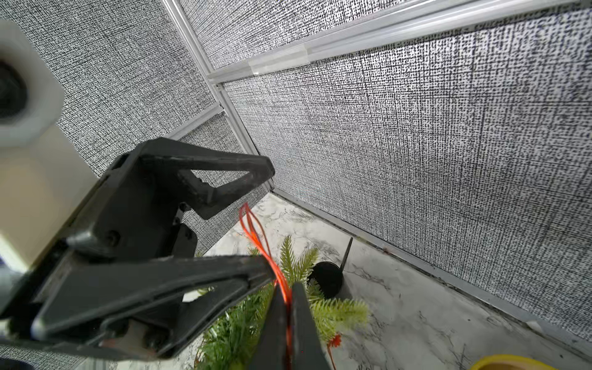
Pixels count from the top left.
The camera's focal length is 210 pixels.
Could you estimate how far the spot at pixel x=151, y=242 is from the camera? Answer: about 11.4 cm
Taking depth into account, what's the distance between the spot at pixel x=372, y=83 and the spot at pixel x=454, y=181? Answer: about 18.9 cm
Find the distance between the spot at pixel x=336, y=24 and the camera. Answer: about 31.1 cm
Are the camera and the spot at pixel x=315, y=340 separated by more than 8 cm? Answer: no
